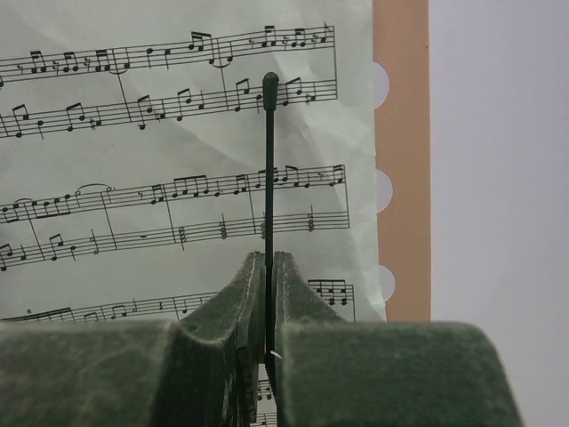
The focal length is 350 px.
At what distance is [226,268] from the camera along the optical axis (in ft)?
0.525

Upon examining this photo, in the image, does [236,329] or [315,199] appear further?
[315,199]

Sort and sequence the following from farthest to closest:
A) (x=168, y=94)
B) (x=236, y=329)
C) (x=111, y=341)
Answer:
(x=168, y=94) → (x=236, y=329) → (x=111, y=341)

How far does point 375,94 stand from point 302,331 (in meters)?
0.140

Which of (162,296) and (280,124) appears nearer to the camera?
(280,124)

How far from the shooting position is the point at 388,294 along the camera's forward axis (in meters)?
0.181

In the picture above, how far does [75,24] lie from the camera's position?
0.464 ft

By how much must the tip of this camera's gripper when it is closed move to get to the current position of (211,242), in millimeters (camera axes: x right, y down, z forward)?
(-29, -8, 8)

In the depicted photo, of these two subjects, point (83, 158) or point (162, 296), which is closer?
point (83, 158)

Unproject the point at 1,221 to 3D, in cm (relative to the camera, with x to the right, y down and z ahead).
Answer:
(-13.2, 0.3, 15.9)

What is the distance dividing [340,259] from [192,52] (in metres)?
0.110

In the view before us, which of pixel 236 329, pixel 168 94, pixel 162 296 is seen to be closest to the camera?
pixel 236 329

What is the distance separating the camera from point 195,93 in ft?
0.465

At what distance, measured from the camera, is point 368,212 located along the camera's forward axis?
0.534ft

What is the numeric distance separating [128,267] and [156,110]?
0.072 metres

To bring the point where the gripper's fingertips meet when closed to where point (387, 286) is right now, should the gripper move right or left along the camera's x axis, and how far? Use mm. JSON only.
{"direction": "right", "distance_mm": 57}

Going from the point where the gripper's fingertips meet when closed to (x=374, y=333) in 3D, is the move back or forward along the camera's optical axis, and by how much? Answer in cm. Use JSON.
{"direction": "back", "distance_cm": 11.6}

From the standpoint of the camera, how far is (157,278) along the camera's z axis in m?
0.161

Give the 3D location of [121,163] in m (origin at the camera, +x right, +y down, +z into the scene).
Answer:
(-0.070, -0.022, 0.146)

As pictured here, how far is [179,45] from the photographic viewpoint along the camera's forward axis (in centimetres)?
13.7

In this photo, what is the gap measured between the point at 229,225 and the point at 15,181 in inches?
3.91

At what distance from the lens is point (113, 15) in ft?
0.462

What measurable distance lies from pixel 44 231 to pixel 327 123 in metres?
0.140

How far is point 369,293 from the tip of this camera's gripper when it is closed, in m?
0.055

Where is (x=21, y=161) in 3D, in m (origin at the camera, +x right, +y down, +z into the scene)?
(-0.119, -0.024, 0.154)

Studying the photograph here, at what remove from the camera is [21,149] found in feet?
0.501

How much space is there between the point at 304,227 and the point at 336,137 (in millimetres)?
41
